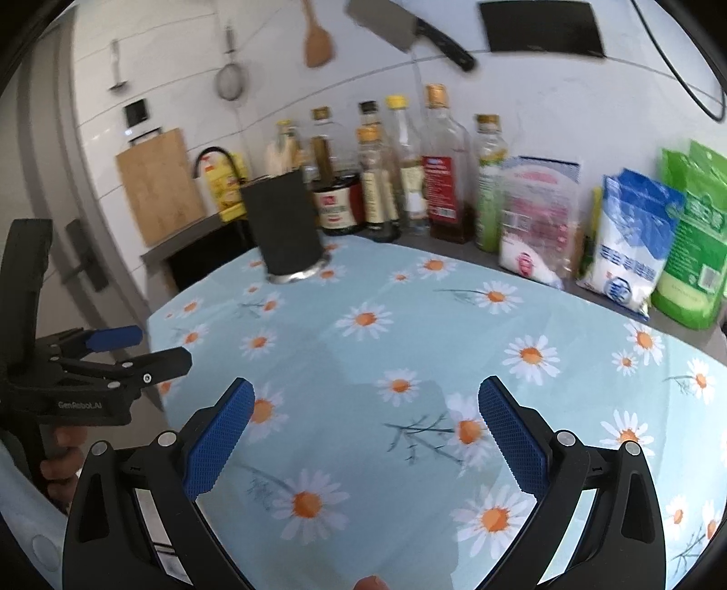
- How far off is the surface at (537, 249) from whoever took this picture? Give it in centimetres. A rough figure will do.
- ~29 centimeters
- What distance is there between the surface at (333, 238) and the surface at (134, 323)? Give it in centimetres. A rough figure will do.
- ~89 centimeters
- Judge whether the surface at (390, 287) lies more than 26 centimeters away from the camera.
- yes
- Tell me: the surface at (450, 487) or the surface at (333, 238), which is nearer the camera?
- the surface at (450, 487)
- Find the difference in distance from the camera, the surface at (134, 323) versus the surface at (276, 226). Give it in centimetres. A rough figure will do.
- ~43 centimeters
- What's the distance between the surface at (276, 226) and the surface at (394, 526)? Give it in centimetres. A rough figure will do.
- ~39 centimeters
